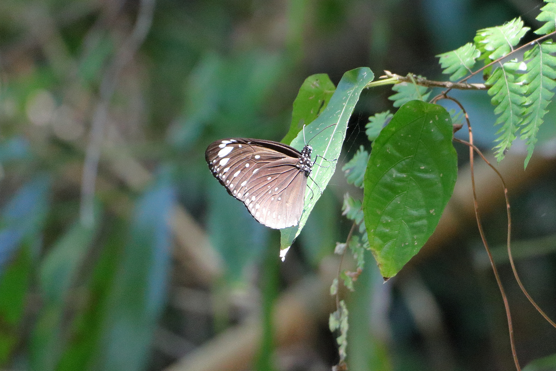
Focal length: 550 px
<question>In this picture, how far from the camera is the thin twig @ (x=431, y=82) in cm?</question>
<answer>23.2</answer>
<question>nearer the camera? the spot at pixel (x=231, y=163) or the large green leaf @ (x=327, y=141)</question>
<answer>large green leaf @ (x=327, y=141)</answer>
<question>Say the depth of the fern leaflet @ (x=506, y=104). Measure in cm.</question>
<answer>21.7</answer>
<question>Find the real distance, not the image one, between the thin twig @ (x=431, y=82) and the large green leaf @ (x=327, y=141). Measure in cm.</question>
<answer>5.5</answer>
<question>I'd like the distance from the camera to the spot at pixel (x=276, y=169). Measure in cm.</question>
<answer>31.2</answer>
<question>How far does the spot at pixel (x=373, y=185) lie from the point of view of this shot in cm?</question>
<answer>21.6</answer>
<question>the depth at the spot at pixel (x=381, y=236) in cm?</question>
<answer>21.8</answer>
